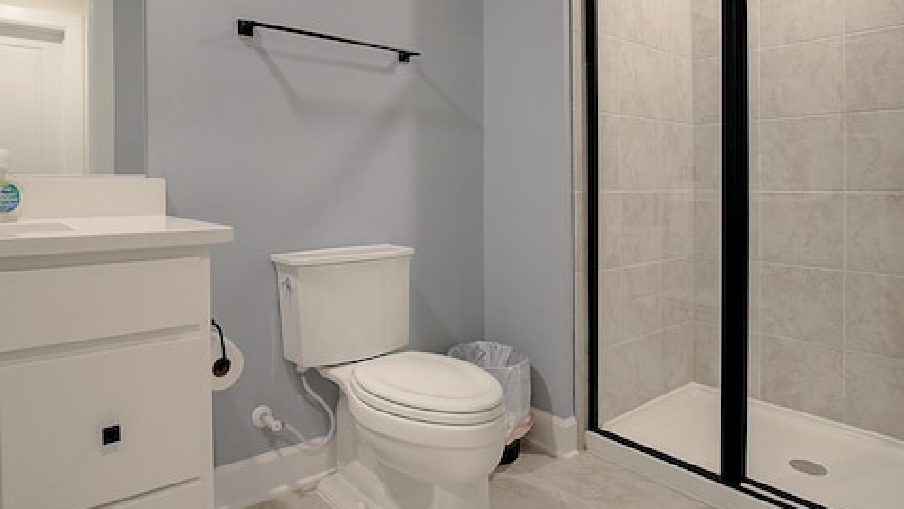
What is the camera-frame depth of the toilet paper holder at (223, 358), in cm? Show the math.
Opposite edges: (213, 317), (215, 376)
Actual size across the view ≈ 15.7 cm
Size in the image = √((215 - 213)² + (376 - 317)²) = 59 px
Focal length ≈ 580 px
Distance = focal length × actual size / size in the image = 580 × 15.7 / 59 = 154.3 cm
